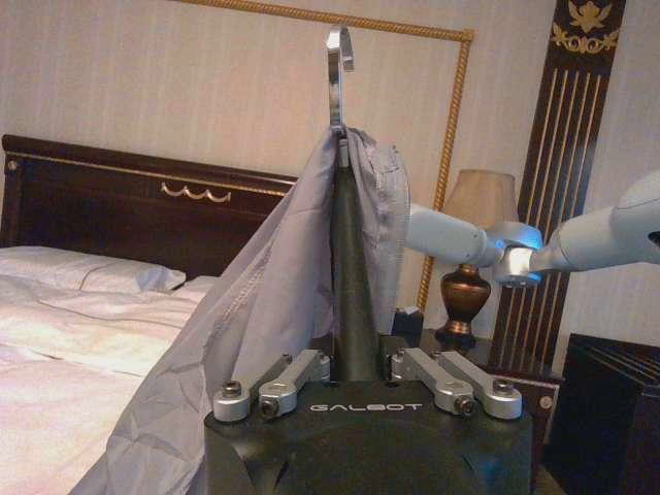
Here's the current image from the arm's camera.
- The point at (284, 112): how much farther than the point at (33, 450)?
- 135 cm
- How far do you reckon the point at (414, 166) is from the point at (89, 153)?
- 158 cm
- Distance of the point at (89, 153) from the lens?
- 196 cm
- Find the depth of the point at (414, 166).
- 195 cm
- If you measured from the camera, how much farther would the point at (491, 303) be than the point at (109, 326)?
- 89 cm
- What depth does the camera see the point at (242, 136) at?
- 198 cm
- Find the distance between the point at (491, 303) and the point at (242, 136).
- 145 cm
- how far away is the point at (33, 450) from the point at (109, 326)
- 47 cm
